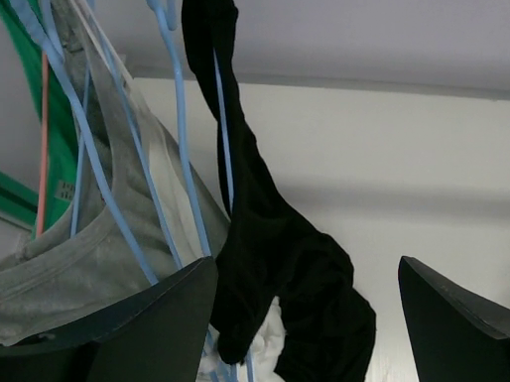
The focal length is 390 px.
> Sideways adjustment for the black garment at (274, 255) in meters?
left: 0.037 m
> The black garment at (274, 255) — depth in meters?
0.414 m
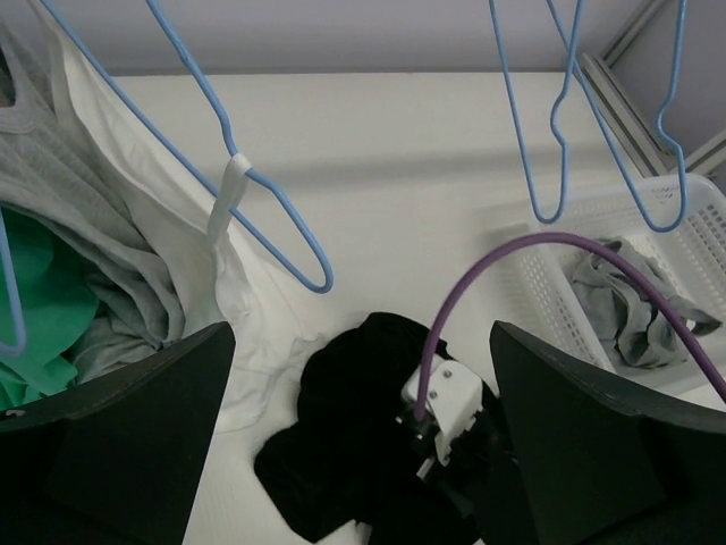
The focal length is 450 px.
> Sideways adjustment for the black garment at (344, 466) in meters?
left: 0.019 m
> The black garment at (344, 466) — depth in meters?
0.438 m
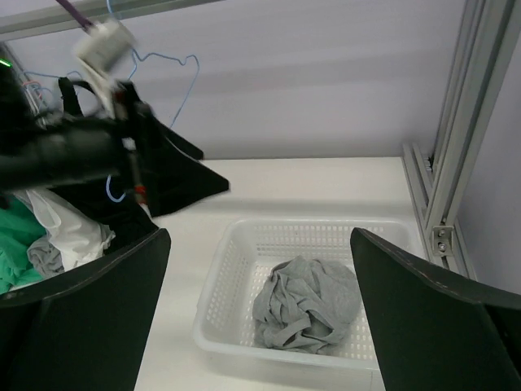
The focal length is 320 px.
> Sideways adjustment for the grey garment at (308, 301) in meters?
right: 0.075 m
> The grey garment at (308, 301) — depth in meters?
0.504 m
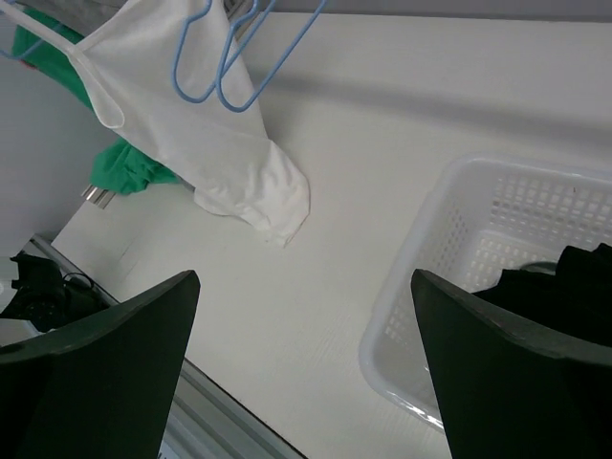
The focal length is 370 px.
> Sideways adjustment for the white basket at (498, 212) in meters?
right: 0.220 m
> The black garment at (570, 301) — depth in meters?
0.283 m
